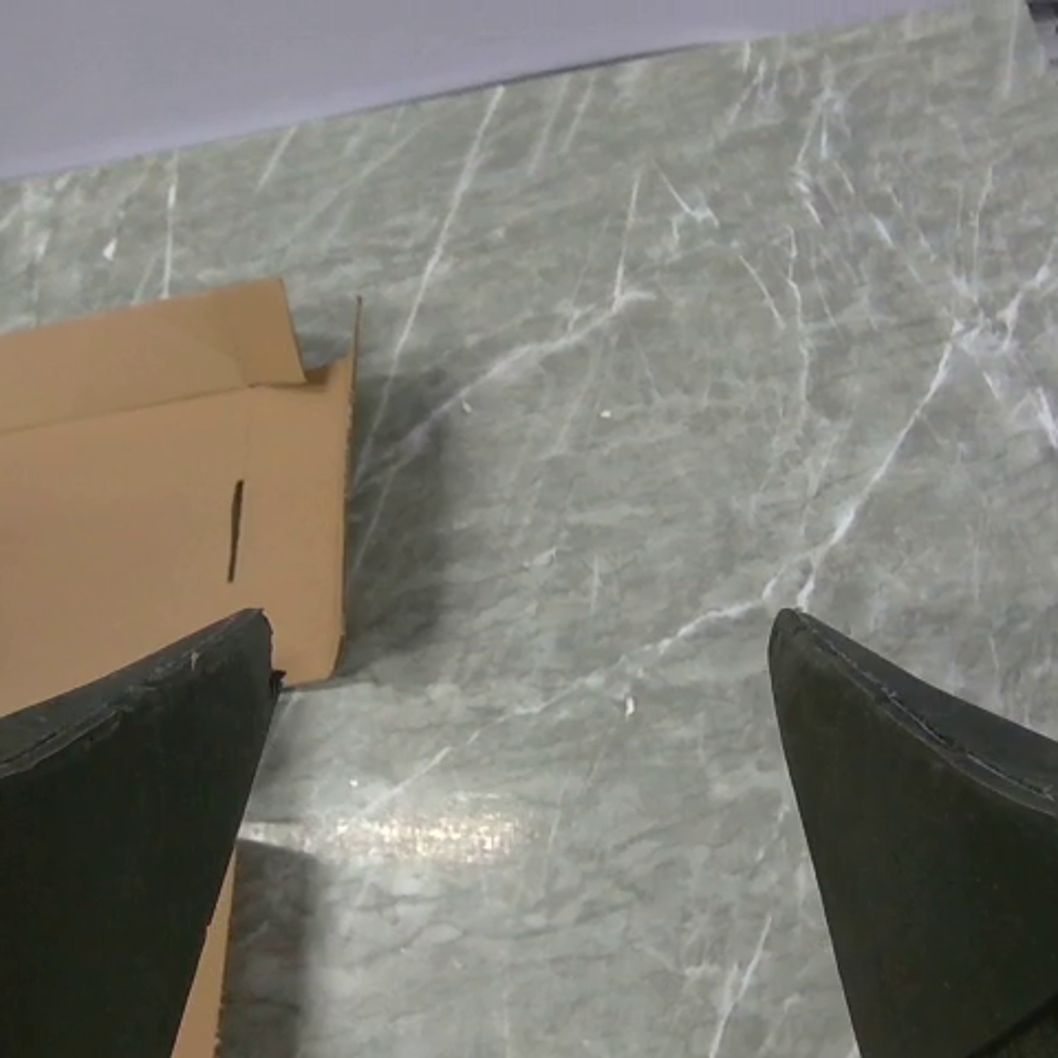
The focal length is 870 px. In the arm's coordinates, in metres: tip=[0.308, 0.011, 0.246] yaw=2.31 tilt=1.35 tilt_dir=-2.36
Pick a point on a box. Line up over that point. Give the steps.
Box: pixel (51, 530)
Going straight down, the gripper lands at: (667, 827)
Gap right in the picture ≈ -0.339 m
Gap up in the picture ≈ 0.167 m
Picture right, in the arm's axes = (cos(yaw), sin(yaw)) = (cos(2.31), sin(2.31)) = (-0.674, 0.739)
Picture up, in the arm's axes = (-sin(yaw), cos(yaw)) = (-0.739, -0.674)
Move = gap right × picture right + gap up × picture up = -0.339 × (-0.674, 0.739) + 0.167 × (-0.739, -0.674) = (0.105, -0.363) m
Target = tip + move = (0.308, 0.011) + (0.105, -0.363) = (0.413, -0.352) m
Distance to move = √(0.105² + (-0.363)²) = 0.378 m
Lined up before moving (within 0.02 m)? 0.378 ≥ 0.02, so no
